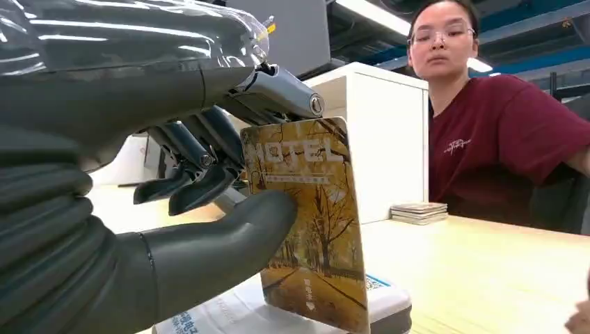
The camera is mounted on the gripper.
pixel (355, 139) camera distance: 0.46 meters
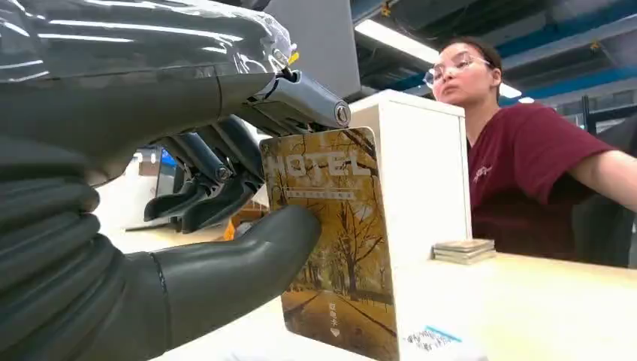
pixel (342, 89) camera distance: 0.56 meters
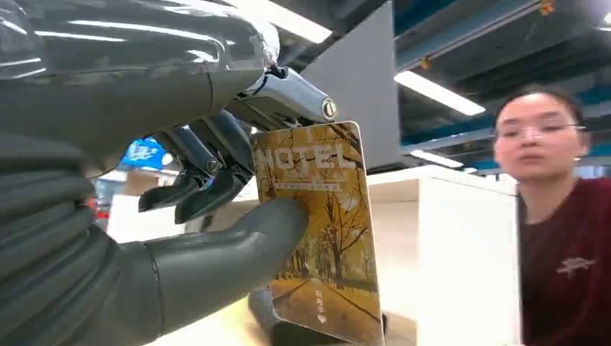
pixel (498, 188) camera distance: 0.47 meters
